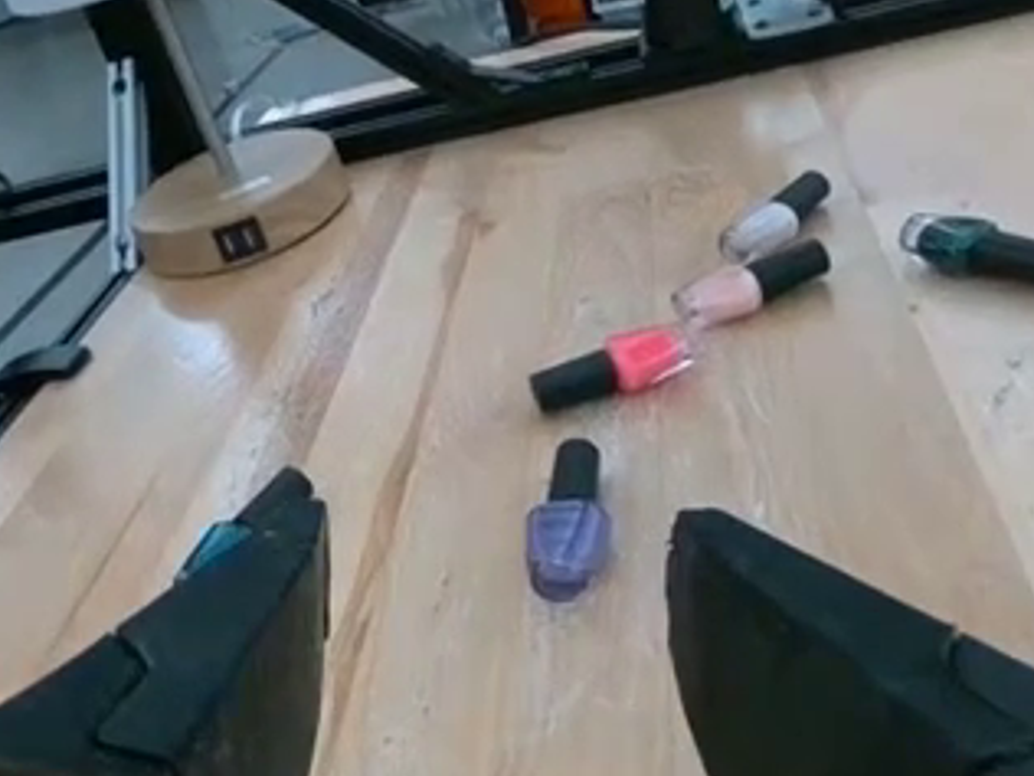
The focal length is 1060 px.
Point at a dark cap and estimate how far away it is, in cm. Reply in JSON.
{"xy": [574, 384], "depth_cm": 40.0}
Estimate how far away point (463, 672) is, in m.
0.308
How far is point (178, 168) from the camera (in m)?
0.709
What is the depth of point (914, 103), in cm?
54.9
